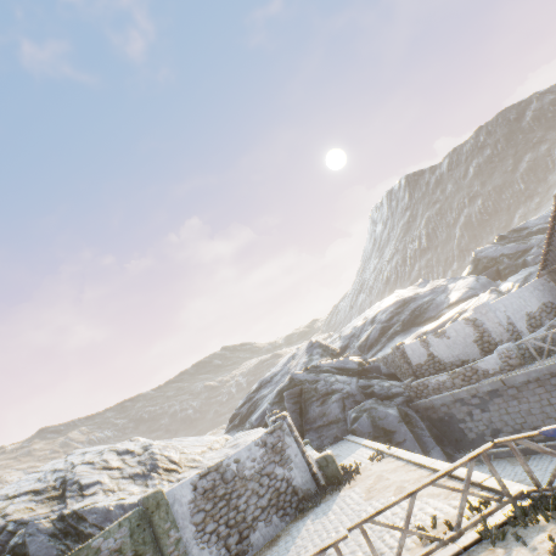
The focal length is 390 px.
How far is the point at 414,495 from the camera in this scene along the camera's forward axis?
801 cm

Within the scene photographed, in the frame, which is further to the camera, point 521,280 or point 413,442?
point 521,280

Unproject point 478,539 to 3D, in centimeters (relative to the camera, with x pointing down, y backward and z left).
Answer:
(492, -772, -372)

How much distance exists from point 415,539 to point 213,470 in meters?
6.90

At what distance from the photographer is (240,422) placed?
34408mm

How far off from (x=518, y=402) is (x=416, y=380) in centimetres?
578

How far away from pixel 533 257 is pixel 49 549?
129 feet

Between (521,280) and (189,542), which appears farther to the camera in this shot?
(521,280)

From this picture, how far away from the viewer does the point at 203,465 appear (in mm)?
19607

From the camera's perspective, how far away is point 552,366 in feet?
55.4

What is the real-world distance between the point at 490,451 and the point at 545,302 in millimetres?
8092

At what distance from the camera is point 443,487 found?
26.6ft

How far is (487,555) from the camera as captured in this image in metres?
7.25

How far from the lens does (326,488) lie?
1530 cm

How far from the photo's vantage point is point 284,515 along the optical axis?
45.8 feet

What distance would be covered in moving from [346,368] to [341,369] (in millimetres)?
342

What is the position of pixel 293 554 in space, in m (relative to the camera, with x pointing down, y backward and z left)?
(7.81, -11.24, -0.39)

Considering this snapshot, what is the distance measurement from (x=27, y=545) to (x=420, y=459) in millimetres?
13082

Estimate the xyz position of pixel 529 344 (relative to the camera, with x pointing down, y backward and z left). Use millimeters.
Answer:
(2861, -17489, -10612)

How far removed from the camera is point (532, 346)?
19.0 metres

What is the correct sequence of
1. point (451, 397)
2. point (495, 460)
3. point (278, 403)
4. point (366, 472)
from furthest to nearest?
point (278, 403) → point (451, 397) → point (495, 460) → point (366, 472)

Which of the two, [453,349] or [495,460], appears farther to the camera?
[453,349]

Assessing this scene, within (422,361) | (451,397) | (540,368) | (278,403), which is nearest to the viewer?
(540,368)
